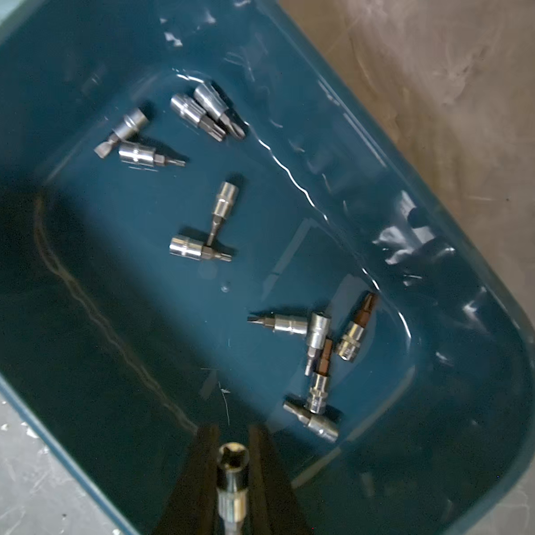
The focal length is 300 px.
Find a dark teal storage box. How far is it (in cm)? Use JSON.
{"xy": [107, 331], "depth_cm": 18.0}
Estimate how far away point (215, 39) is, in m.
0.146
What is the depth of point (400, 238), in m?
0.137
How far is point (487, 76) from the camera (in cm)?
17.3
